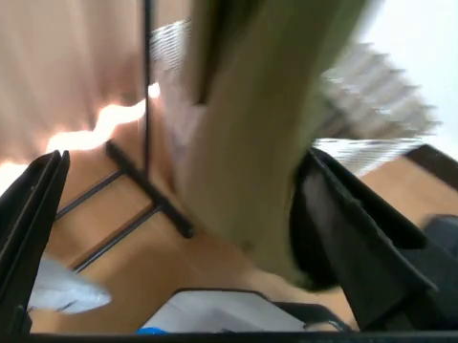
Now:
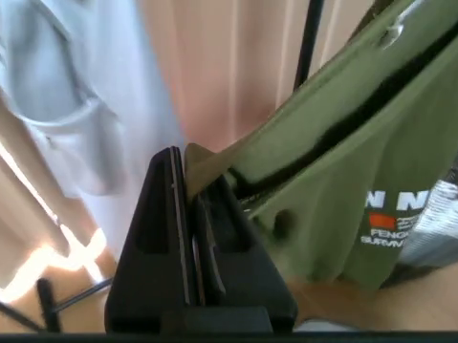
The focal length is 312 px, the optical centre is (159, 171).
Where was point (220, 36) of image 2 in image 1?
out of view
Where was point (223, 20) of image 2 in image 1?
out of view
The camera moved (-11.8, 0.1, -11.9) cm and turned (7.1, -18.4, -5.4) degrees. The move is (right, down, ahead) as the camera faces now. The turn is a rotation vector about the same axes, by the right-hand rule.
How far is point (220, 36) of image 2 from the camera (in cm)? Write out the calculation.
Match in image 1: out of view, so can't triangulate
Depth by eye ≈ 63.2 cm
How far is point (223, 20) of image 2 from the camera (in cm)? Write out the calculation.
Match in image 1: out of view, so can't triangulate
Depth by eye ≈ 61.0 cm
